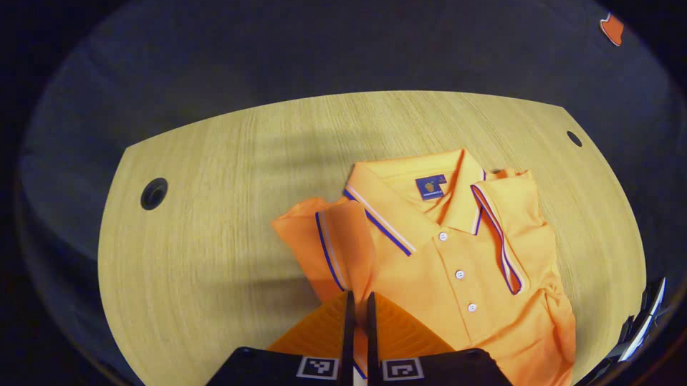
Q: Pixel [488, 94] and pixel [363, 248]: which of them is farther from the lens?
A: pixel [488, 94]
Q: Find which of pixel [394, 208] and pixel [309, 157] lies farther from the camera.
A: pixel [309, 157]
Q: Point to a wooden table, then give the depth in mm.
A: [210, 224], 243 mm
